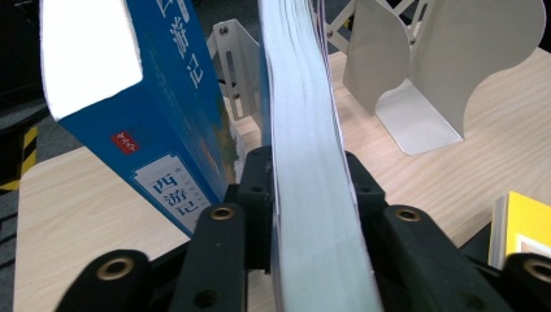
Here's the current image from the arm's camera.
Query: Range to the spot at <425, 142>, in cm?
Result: 37 cm.
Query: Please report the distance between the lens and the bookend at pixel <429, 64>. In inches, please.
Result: 15 in.
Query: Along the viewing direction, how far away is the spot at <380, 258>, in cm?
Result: 7 cm.
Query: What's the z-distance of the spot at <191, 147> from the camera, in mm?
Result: 131 mm.
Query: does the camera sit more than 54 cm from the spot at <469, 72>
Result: No.
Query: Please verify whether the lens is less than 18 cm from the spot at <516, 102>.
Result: No.
